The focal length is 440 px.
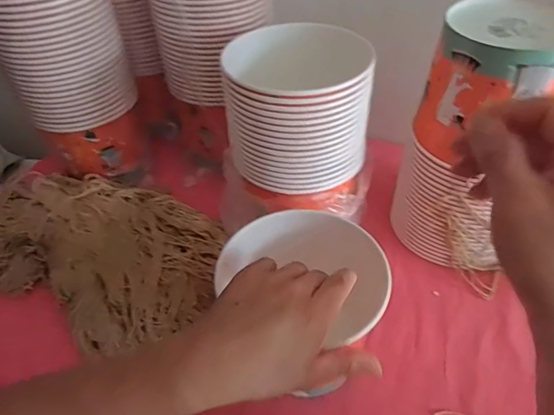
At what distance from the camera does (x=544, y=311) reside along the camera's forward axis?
24.7 centimetres

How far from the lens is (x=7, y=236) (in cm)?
56.0

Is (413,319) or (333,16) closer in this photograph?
(413,319)

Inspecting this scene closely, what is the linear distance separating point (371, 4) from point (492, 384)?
57.6 centimetres

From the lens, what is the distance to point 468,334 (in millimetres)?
514

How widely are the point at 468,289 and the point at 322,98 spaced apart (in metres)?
0.308

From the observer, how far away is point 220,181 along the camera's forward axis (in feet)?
2.227

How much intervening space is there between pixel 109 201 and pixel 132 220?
40 millimetres

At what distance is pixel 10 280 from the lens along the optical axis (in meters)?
0.568

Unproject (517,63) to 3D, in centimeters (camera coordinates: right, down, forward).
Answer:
(21.8, -13.2, 40.2)

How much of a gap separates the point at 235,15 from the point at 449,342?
1.567 feet

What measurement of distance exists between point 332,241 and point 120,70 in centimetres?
37.2

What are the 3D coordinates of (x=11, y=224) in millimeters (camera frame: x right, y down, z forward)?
(-337, 22, 560)

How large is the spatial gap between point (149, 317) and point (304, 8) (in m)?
0.517

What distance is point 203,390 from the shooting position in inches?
12.52

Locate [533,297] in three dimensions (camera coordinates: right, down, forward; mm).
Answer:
(143, 50, 249)

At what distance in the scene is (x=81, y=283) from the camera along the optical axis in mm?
535

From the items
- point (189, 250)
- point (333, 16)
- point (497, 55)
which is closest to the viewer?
point (497, 55)

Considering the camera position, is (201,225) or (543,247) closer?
(543,247)

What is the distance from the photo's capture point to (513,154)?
256mm

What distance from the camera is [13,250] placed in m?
0.569

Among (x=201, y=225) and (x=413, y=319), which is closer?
(x=413, y=319)

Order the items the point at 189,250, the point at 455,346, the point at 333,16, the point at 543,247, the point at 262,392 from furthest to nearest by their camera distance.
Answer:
the point at 333,16 > the point at 189,250 > the point at 455,346 > the point at 262,392 > the point at 543,247
